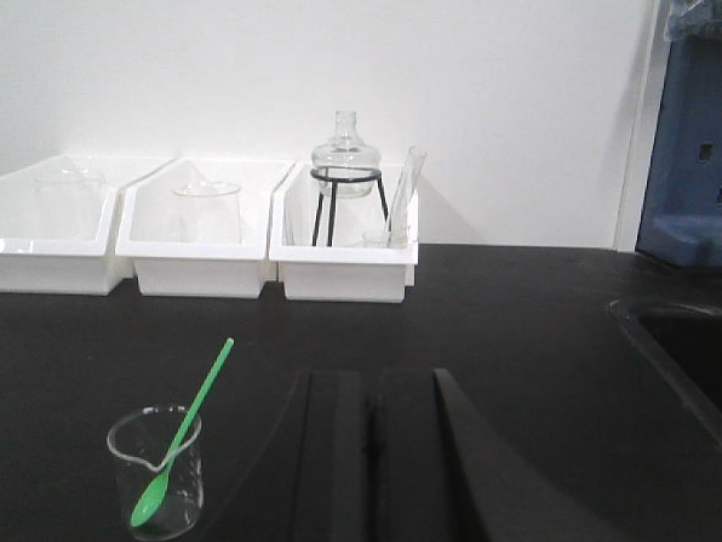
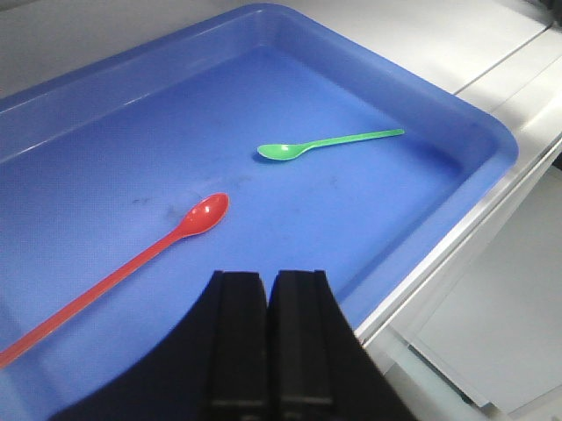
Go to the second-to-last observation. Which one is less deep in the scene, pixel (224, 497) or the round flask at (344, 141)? pixel (224, 497)
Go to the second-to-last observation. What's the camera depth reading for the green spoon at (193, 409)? 34.5 centimeters
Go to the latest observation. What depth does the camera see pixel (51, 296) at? 23.2 centimeters
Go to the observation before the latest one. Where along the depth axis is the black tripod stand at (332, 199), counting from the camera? 63.8 centimeters
